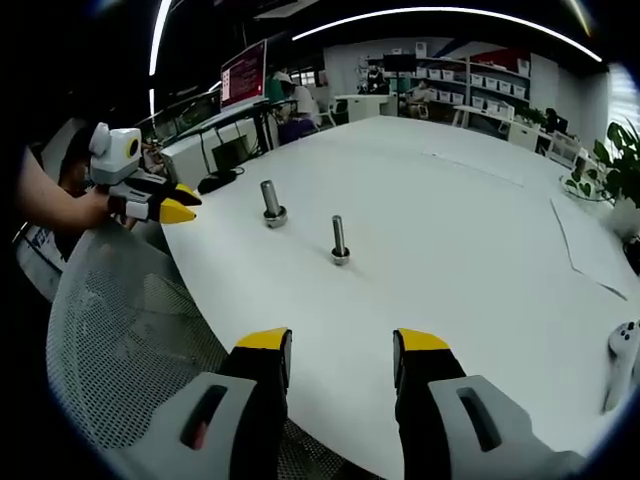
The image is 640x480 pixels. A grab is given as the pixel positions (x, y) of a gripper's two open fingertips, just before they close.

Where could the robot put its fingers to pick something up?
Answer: [[319, 247], [359, 235]]

